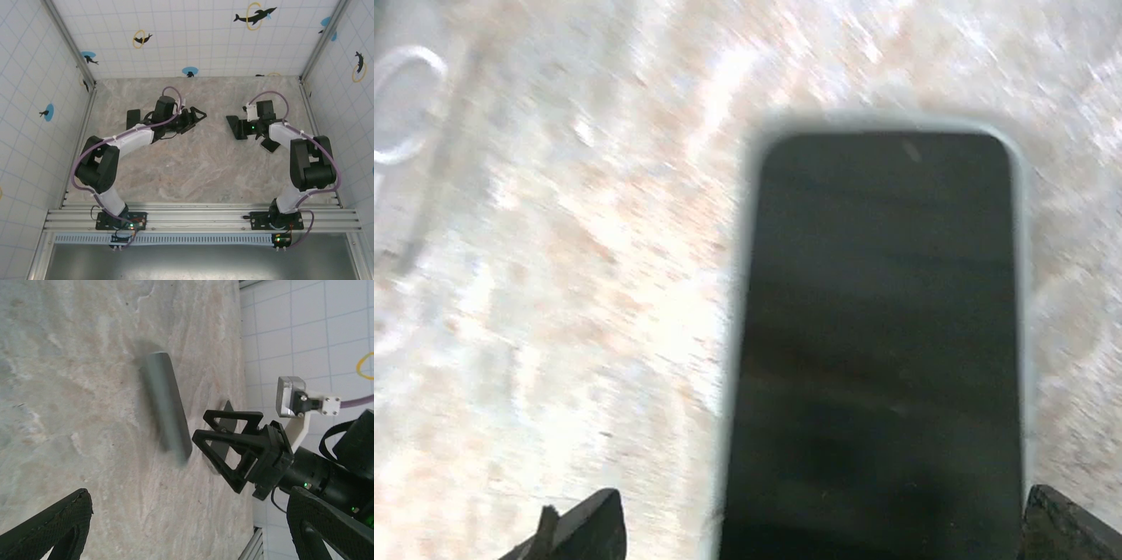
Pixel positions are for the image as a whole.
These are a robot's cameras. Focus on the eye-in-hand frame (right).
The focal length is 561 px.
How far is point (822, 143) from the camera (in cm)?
17.5
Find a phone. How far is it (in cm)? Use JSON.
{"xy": [873, 385], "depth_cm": 15.5}
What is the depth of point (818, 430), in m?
0.157
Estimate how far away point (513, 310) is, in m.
0.201
